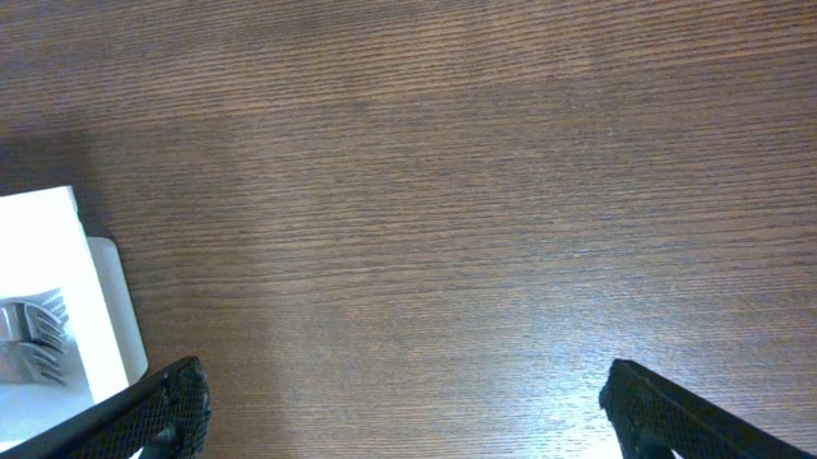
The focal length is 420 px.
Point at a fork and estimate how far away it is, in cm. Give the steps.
Location: (29, 324)
Edge pixels: (29, 342), (36, 305)
Span in the image = √((36 - 29)² + (342 - 305)²) = 38 px
Real span ≈ 2.2 cm
Distance = focal length · real span / span in the image = 420 · 2.2 / 38 = 24.3 cm
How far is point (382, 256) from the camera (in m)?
0.22
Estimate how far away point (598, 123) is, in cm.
20.3
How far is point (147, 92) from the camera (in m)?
0.22
